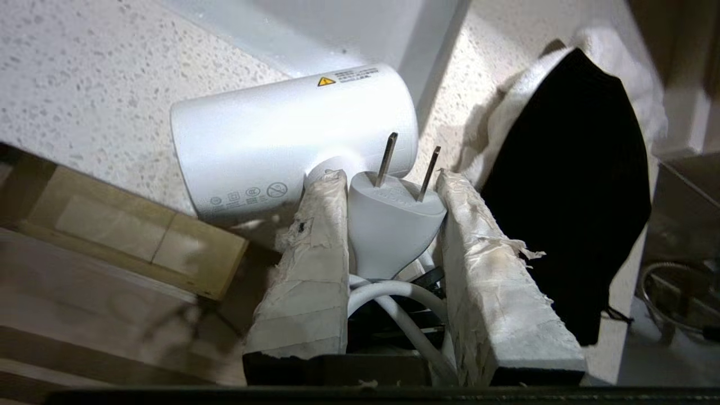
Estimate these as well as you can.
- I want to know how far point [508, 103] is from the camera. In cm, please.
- 33.2 centimeters
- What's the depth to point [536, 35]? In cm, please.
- 42.1 centimeters
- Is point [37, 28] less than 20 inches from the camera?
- yes
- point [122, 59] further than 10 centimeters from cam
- yes
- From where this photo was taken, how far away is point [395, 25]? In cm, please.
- 49.8 centimeters
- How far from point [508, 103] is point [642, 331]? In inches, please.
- 28.9 inches
